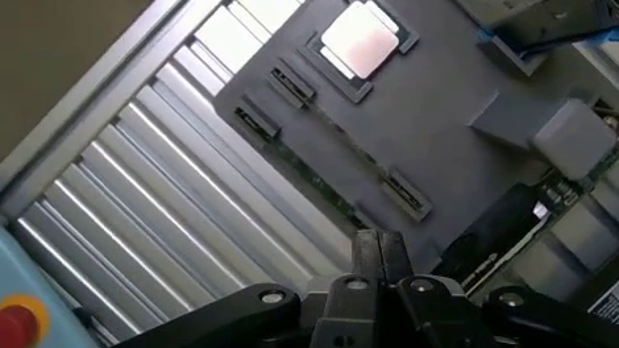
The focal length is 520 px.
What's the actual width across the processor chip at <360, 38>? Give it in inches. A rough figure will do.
2 in.
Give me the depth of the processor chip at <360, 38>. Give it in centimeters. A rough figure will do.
35 cm.
